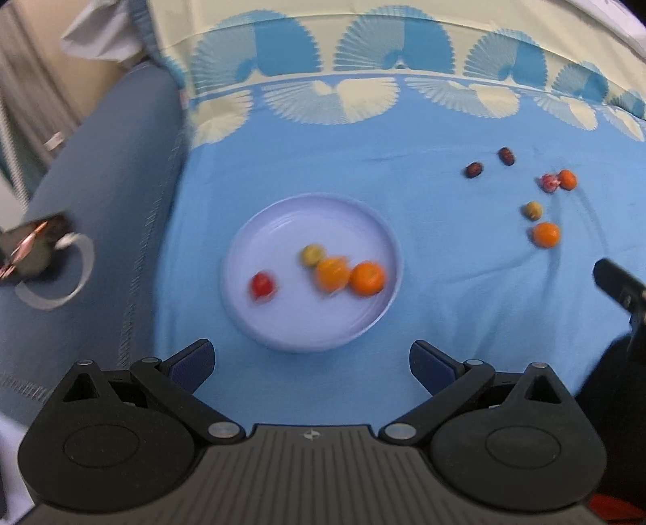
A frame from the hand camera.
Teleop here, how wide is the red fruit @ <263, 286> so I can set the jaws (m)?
0.029 meters
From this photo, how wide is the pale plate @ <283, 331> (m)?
0.198 meters
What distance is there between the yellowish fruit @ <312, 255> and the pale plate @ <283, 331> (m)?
0.090 meters
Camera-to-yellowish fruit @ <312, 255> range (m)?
0.334 meters
